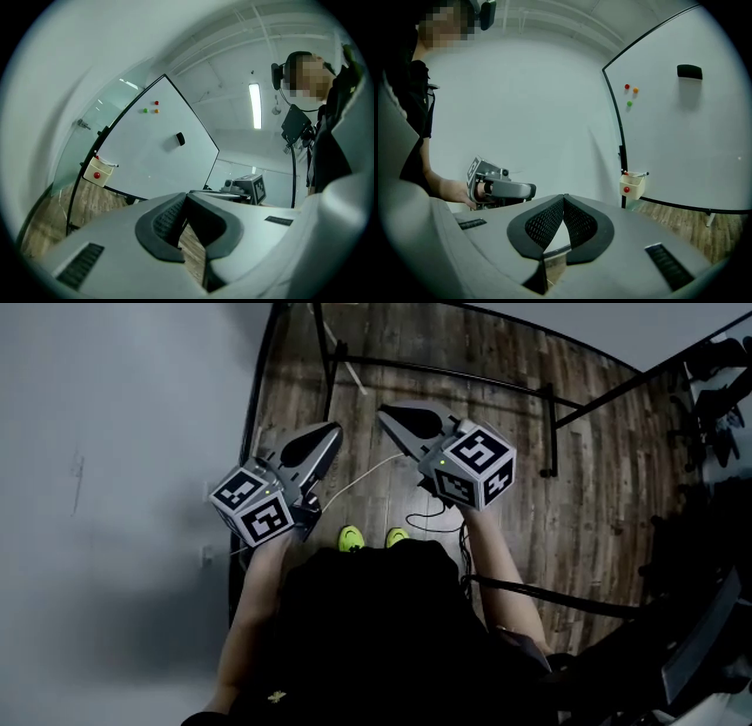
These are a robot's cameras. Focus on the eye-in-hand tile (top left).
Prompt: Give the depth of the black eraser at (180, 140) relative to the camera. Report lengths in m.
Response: approximately 0.688 m

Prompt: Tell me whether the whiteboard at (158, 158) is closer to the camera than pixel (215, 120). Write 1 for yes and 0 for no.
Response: 1

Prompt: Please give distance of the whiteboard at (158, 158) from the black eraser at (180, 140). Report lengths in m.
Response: approximately 0.219 m

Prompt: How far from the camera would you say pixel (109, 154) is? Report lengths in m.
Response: approximately 0.394 m

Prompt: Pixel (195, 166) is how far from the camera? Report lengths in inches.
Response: approximately 35.3 in

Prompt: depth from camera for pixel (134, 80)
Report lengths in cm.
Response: approximately 113.8 cm

